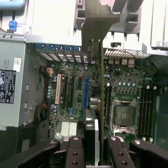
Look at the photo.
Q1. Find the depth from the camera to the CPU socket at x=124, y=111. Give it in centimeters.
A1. 40.1 centimetres

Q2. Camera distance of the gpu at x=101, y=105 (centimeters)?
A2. 12.6 centimetres

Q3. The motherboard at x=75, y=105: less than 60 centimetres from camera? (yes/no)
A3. yes

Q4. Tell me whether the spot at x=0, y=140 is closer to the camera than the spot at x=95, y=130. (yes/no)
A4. no

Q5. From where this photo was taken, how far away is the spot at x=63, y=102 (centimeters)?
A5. 40.2 centimetres

